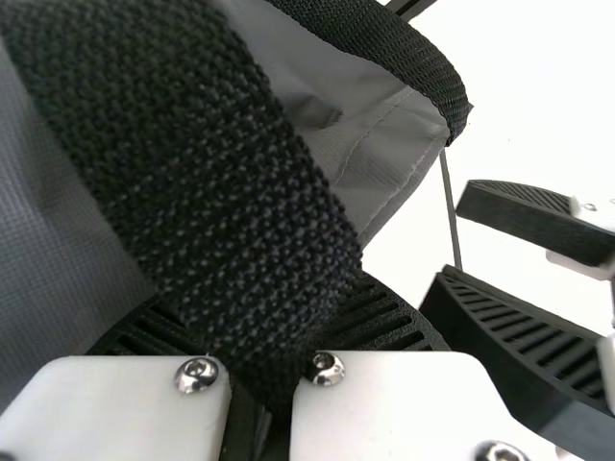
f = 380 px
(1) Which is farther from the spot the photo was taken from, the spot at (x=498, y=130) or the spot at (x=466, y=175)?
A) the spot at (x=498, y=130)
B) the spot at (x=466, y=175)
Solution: A
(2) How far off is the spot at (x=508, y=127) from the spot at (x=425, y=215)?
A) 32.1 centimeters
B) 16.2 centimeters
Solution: A
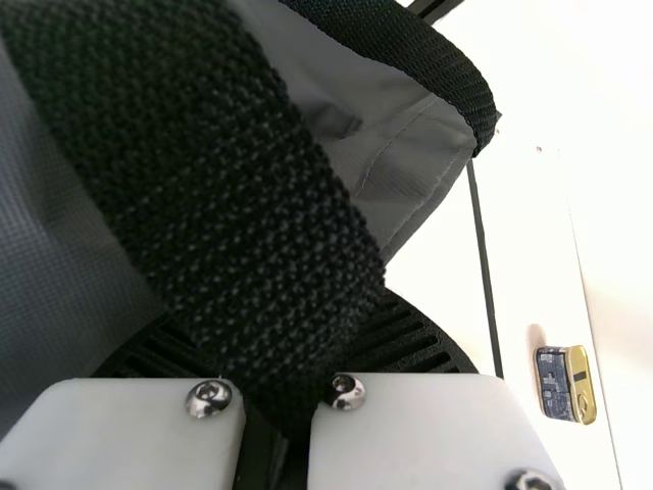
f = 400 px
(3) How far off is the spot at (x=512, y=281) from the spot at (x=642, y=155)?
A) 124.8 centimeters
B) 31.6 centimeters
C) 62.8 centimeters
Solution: B
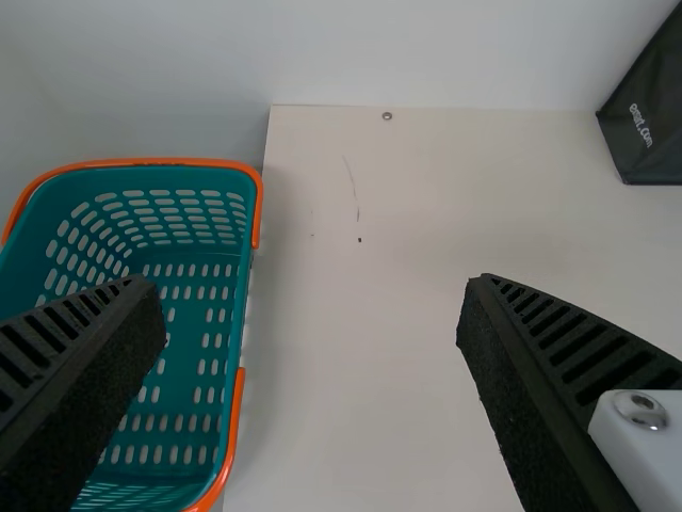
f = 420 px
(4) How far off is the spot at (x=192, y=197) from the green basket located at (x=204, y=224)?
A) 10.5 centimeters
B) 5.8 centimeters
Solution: B
